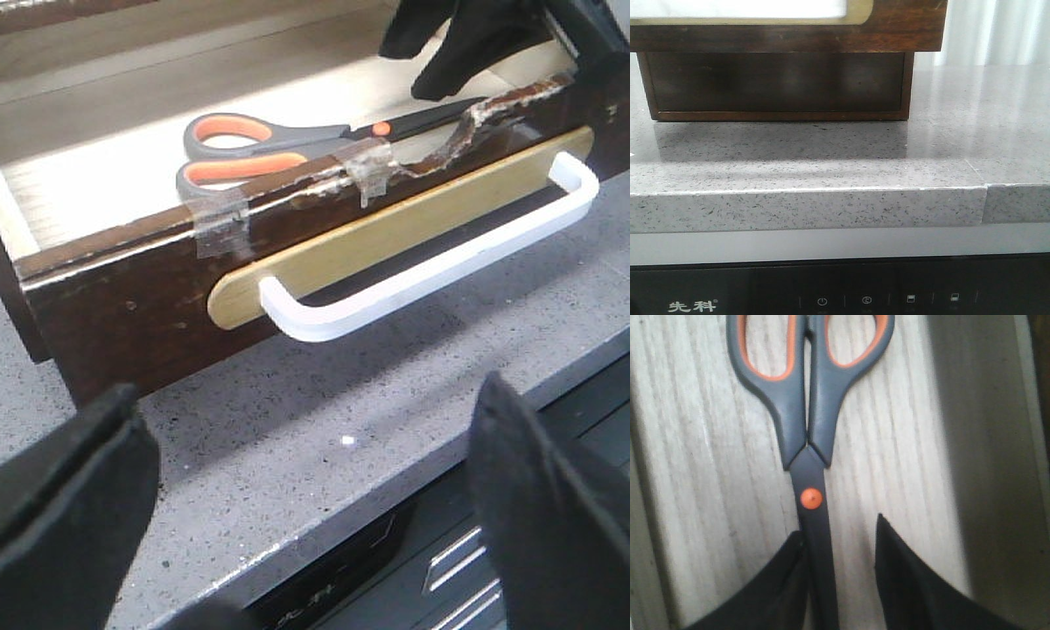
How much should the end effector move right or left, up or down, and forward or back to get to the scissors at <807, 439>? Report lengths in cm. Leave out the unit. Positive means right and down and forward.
-1.8, -2.9, +4.8
